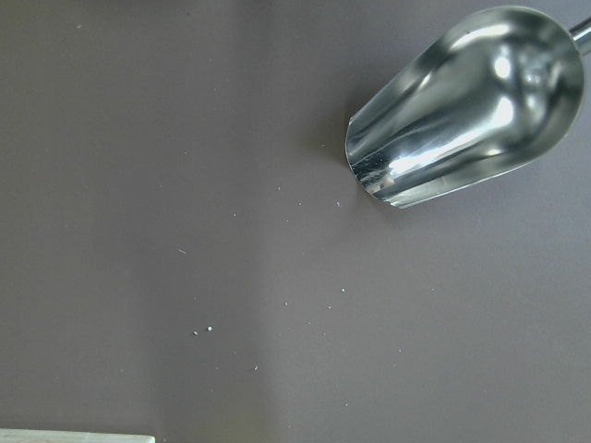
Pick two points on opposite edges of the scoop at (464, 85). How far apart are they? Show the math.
Physical size ≈ 9.7 cm
Edge pixels: (432, 43), (523, 164)
Size in the image = √((523 - 432)² + (164 - 43)²) = 151 px
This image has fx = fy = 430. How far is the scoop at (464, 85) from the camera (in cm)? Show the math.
Distance = focal length × physical size / size in the image = 430 × 9.7 / 151 = 27.6 cm
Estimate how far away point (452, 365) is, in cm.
31.5
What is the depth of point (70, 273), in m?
0.315
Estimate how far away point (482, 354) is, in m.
0.314
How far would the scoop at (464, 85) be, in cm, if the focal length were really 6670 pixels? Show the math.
Distance = focal length × physical size / size in the image = 6670 × 9.7 / 151 = 428.5 cm
